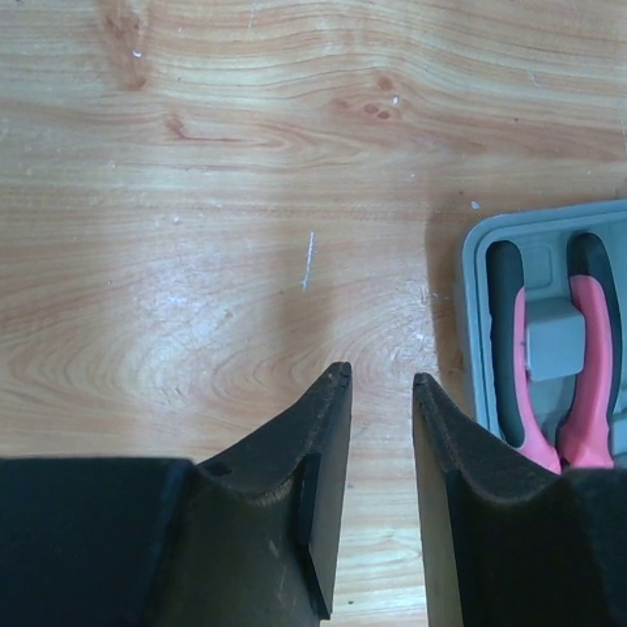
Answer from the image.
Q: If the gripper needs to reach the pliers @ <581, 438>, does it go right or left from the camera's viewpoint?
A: Right
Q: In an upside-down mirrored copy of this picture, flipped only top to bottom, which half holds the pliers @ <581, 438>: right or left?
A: Right
